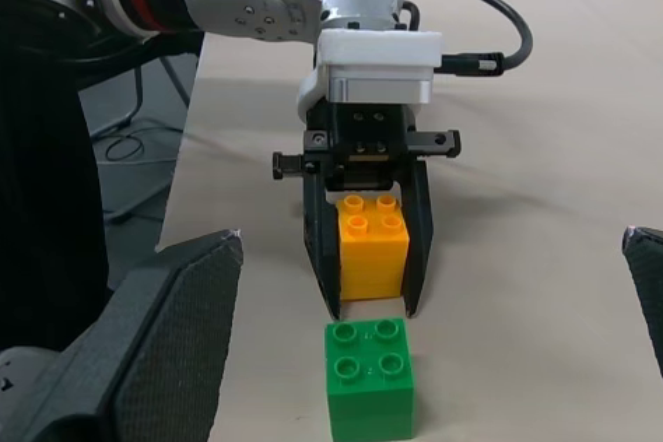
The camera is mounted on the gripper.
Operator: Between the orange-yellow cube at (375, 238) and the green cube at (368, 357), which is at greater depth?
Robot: the orange-yellow cube
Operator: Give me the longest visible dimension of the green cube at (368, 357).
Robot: 4.5 centimetres
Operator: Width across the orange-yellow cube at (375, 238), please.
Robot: 2.9 centimetres
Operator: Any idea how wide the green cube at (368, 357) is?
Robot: 2.9 centimetres
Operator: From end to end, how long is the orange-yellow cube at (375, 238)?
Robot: 4.6 centimetres
